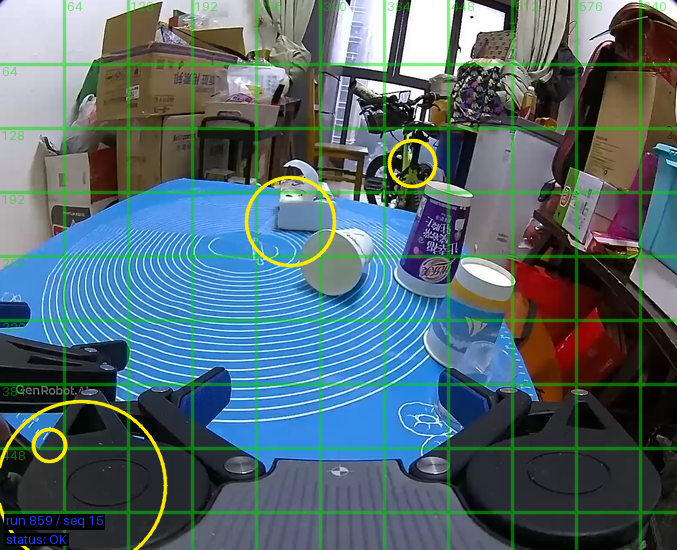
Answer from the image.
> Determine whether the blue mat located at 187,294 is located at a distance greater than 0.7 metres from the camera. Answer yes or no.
No.
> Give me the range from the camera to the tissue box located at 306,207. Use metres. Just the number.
0.470
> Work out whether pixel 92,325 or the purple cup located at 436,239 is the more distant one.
purple cup located at 436,239
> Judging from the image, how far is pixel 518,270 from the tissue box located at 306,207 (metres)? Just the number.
0.786
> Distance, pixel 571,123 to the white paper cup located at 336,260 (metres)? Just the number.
1.196
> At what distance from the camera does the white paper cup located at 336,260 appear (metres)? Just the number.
0.321
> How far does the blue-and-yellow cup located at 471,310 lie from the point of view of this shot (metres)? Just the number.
0.239
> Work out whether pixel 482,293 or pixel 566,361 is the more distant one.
pixel 566,361
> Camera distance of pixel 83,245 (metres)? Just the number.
0.360
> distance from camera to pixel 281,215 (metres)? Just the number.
0.472
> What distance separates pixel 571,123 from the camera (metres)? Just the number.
0.897
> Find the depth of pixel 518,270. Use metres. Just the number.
0.939
